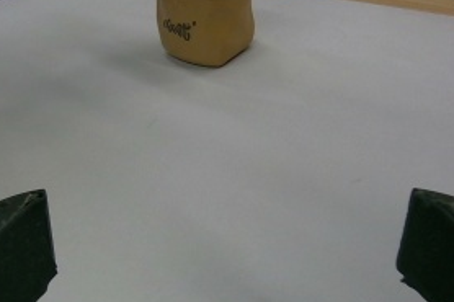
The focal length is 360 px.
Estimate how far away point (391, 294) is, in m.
0.145
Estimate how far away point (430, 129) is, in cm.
20.9
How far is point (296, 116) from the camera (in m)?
0.236
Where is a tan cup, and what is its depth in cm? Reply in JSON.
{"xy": [206, 22], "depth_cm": 27.1}
